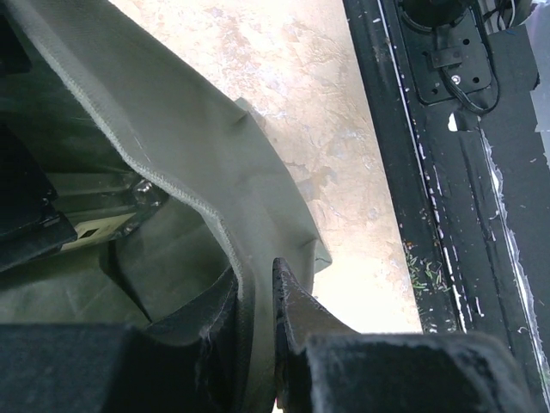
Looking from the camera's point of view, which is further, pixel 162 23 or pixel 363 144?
pixel 162 23

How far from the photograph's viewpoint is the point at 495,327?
0.337m

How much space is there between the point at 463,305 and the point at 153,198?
0.353m

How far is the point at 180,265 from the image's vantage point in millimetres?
393

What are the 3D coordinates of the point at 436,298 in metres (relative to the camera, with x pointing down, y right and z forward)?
(0.096, 0.171, 0.362)

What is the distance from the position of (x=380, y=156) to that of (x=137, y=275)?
0.312 meters

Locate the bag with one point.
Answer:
(172, 145)

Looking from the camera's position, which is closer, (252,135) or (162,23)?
(252,135)

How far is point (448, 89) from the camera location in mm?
343

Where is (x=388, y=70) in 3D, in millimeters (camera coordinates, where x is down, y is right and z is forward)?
(-152, 120, 363)

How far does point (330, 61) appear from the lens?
14.57 inches

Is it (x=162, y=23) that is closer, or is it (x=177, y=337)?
(x=177, y=337)

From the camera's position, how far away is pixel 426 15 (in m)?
0.328

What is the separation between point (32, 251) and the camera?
20.2cm

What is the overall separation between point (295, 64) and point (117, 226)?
0.263m

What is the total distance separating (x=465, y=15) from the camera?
335 mm

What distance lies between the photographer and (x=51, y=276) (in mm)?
286

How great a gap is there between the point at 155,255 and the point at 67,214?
0.479 ft
